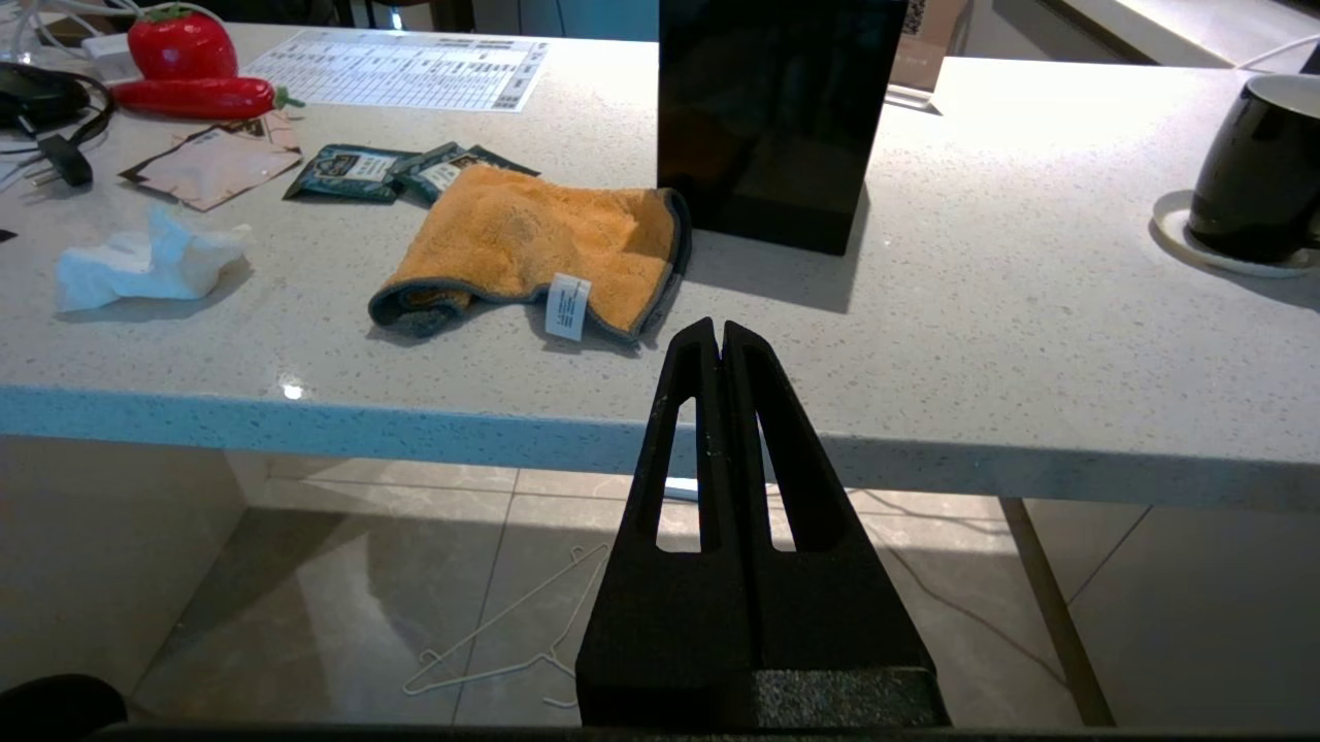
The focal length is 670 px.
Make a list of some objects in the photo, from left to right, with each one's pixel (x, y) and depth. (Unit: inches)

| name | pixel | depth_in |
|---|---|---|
| black power adapter | [33, 100] | 21.5 |
| crumpled white tissue | [171, 261] | 14.8 |
| red tomato | [173, 42] | 22.6 |
| red chili pepper | [230, 98] | 22.5 |
| white printed paper | [317, 66] | 27.5 |
| dark green packet | [350, 171] | 19.8 |
| dark green packet | [426, 176] | 19.4 |
| orange cloth | [494, 235] | 16.0 |
| white printed paper | [567, 298] | 14.2 |
| black rectangular panel | [769, 110] | 16.0 |
| white saucer | [1172, 211] | 19.8 |
| black mug | [1256, 199] | 16.9 |

